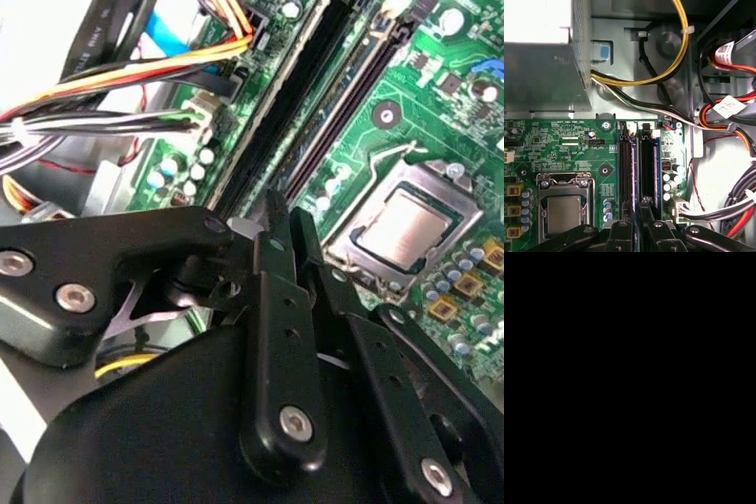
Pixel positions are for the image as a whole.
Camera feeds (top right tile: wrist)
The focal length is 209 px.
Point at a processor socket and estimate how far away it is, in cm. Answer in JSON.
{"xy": [563, 210], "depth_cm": 18.9}
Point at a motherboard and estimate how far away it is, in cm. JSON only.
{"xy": [535, 142], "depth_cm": 19.5}
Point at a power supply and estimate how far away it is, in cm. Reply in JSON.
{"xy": [514, 52], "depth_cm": 6.7}
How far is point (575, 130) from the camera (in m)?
0.200
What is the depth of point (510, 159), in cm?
18.6
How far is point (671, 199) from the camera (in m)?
0.191
